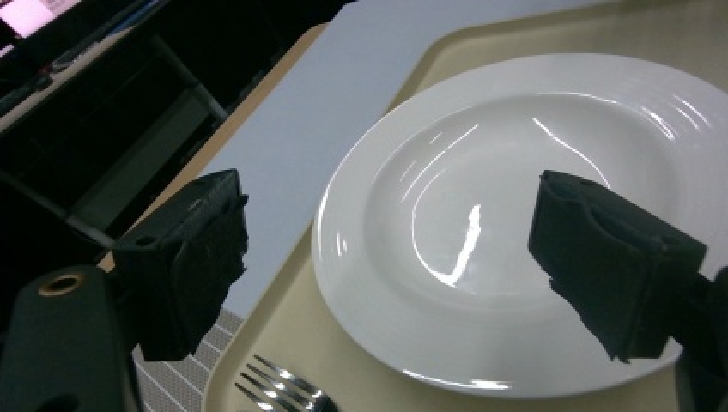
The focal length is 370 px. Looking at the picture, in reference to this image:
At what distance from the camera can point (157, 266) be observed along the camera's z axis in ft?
0.222

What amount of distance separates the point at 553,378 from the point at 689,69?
210 mm

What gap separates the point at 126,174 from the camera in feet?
4.997

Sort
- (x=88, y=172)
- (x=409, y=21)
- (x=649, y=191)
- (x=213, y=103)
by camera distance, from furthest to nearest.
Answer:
(x=213, y=103) → (x=88, y=172) → (x=409, y=21) → (x=649, y=191)

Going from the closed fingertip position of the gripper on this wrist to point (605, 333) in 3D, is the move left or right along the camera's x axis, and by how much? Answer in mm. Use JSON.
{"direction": "right", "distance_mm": 39}

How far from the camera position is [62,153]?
4.472 feet

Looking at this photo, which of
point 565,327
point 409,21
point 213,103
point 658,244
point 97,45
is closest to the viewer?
point 658,244

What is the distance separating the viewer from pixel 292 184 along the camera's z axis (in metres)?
0.330

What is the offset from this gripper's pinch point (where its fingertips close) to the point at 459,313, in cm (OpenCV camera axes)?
(3.5, 4.4, 6.2)

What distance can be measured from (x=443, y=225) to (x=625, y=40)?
190 millimetres

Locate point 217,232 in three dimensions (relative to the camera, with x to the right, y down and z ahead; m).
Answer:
(-0.034, 0.006, 0.087)

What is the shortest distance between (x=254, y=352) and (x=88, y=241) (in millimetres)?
1547

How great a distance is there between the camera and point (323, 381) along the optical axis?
0.195m

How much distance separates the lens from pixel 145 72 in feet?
5.075

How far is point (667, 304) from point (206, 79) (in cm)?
188.9

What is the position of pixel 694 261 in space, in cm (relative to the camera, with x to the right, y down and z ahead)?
(5.6, 0.9, 6.2)

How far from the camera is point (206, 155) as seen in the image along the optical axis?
1.596 ft

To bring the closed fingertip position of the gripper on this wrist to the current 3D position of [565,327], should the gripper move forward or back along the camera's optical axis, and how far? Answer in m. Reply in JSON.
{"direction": "forward", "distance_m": 0.033}

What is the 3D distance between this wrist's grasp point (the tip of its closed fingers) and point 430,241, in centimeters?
11.5

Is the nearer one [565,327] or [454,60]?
[565,327]

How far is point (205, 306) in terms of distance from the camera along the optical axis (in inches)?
3.16

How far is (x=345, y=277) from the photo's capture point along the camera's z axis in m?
0.193

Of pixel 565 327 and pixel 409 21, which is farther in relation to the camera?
pixel 409 21

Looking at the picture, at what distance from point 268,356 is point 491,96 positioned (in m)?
0.213

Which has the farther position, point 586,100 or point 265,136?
point 265,136

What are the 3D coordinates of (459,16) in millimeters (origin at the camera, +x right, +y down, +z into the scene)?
(105, -204, 400)
